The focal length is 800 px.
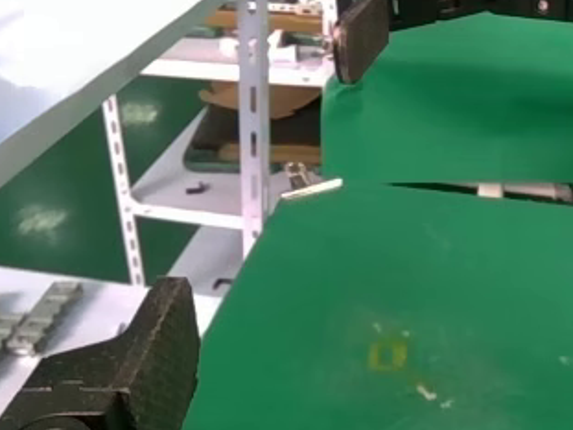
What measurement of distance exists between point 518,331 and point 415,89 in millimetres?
782

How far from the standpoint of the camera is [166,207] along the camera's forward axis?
1815 mm

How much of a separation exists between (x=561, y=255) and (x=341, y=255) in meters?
0.23

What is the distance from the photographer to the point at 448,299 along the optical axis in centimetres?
75.5

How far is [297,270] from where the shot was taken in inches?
31.46

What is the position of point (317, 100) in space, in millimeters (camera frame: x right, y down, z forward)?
(76, -255, 1821)

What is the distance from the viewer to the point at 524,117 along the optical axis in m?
1.42

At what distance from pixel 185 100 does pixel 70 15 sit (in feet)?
7.84

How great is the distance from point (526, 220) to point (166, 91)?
7.540 feet

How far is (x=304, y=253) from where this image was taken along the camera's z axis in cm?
82.1

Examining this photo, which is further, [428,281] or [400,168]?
[400,168]

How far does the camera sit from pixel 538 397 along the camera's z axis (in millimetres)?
639

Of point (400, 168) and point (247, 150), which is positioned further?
point (400, 168)

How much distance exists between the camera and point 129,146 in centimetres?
264.6

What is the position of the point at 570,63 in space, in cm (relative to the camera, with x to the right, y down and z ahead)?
(51.0, -27.2, 139.6)

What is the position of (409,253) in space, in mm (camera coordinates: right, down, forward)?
(129, 40, 822)

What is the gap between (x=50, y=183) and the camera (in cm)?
247.5

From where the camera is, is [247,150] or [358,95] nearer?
[247,150]

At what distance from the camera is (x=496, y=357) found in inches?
26.96

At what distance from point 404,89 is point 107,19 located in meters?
0.90

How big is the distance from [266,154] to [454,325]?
0.922ft
